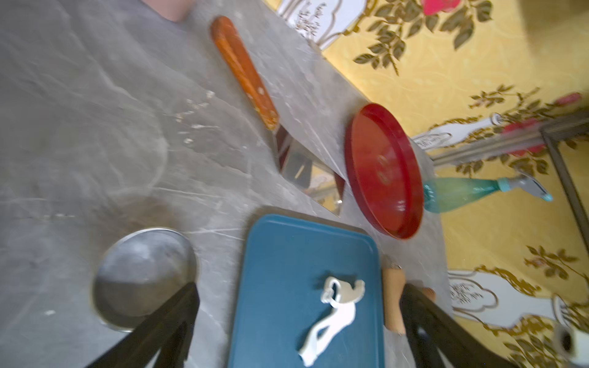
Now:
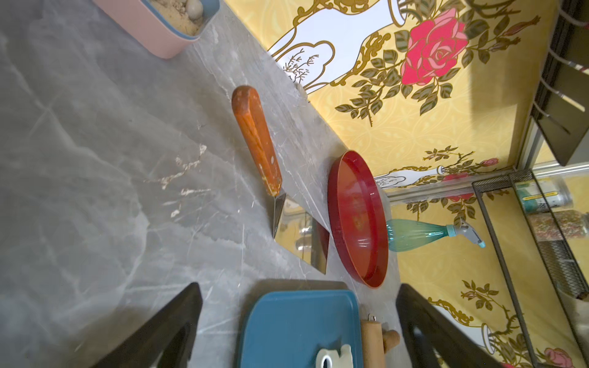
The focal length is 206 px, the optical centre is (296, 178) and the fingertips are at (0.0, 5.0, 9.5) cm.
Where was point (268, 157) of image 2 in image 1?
[255, 86]
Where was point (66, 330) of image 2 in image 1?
[116, 203]
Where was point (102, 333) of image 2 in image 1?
[138, 211]
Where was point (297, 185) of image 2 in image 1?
[306, 133]
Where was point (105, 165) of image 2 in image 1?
[135, 100]
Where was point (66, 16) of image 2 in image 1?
out of view
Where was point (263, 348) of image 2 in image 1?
[268, 258]
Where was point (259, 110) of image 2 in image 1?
[235, 38]
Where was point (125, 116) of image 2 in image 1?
[147, 66]
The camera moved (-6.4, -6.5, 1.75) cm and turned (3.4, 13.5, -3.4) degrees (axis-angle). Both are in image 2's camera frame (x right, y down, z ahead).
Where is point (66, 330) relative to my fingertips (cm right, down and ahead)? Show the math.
Match in image 1: (116, 203)
Lens distortion: small
Without the rotation = (116, 203) rotated by (-3.4, -13.5, 3.4) degrees = (1, 209)
Shift in y = 209 - 330 = -121 px
Pixels from centre = 209 - 178 = 31 px
Depth = (focal length * move down - pixels from centre * move ahead) / shift = (206 * (-6.5) - 31 * 1.75) / (-121) = (-1339 - 54.25) / (-121) = -1393.25 / (-121) = 11.5 cm
Right of the camera: about -12.9 cm
Down from the camera: about 8.0 cm
Offset = (right, down, depth) - fingertips = (-12.9, 8.0, 11.5) - (0.0, 5.0, 9.5) = (-12.9, 3.0, 2.0) cm
Would closing now pinch that exact spot? no
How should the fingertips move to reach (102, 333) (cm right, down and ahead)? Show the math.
Match in image 1: (138, 211)
Lens distortion: small
Without the rotation = (138, 211) rotated by (-3.4, -13.5, 3.4) degrees = (36, 220)
Shift in y = 220 - 333 = -113 px
Pixels from centre = 220 - 178 = 42 px
Depth = (focal length * move down - pixels from centre * move ahead) / shift = (206 * (-6.5) - 42 * 1.75) / (-113) = (-1339 - 73.5) / (-113) = -1412.5 / (-113) = 12.5 cm
Right of the camera: about -11.9 cm
Down from the camera: about 8.9 cm
Offset = (right, down, depth) - fingertips = (-11.9, 8.9, 12.5) - (0.0, 5.0, 9.5) = (-11.9, 3.9, 3.0) cm
Would closing now pinch that exact spot? no
